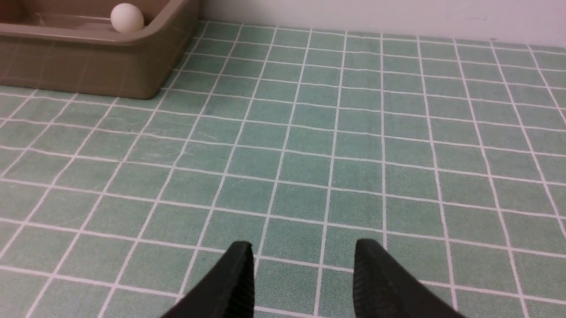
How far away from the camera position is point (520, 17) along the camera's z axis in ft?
1.69

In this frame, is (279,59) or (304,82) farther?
(279,59)

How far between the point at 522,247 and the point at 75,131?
418mm

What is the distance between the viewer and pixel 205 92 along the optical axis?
45.4 cm

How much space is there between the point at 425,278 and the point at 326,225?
0.275 feet

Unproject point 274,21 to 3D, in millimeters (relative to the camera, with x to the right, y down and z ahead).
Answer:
(-24, -204, 566)

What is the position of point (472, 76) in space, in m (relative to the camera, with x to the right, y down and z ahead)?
(0.217, -0.108, 0.484)

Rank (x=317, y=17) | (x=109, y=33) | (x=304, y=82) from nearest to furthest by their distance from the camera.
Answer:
(x=109, y=33) → (x=304, y=82) → (x=317, y=17)

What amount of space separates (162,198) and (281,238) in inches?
4.32

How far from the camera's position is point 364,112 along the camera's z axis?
43.2 centimetres

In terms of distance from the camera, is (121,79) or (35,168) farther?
(121,79)

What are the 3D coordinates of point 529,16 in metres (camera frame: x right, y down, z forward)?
(0.303, -0.191, 0.513)

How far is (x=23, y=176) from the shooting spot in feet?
1.18

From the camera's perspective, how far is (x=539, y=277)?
0.977 ft

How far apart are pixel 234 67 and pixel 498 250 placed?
13.57 inches

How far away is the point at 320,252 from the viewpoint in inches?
12.18

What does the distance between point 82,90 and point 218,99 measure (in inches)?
5.76

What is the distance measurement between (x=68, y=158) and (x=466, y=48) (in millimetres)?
487

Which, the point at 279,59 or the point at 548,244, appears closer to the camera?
the point at 548,244

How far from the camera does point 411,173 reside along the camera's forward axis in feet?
1.21

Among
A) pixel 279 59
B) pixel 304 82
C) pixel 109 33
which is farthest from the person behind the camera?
pixel 279 59

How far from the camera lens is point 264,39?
1.770 ft

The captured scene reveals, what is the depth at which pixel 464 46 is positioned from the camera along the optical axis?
1.749ft
